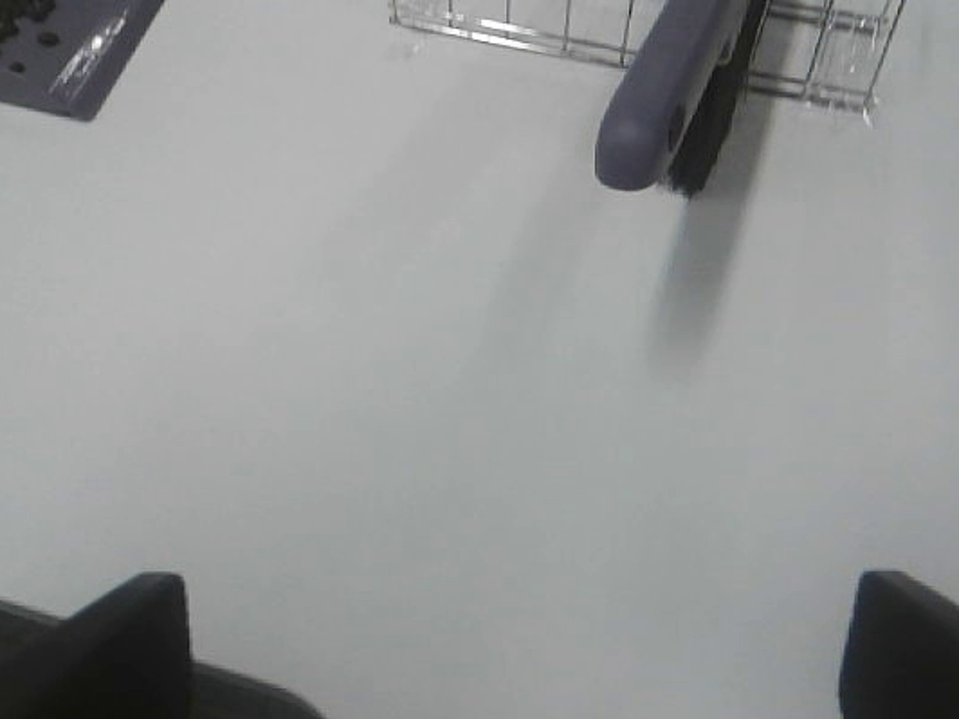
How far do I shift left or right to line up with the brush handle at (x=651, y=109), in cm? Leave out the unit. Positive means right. 5.5
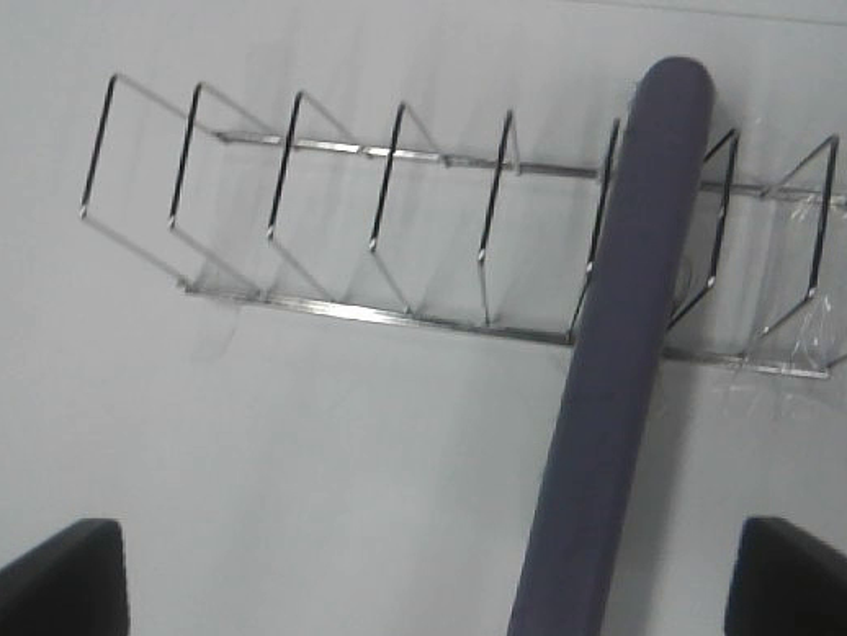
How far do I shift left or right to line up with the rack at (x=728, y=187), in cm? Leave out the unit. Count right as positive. 14.1
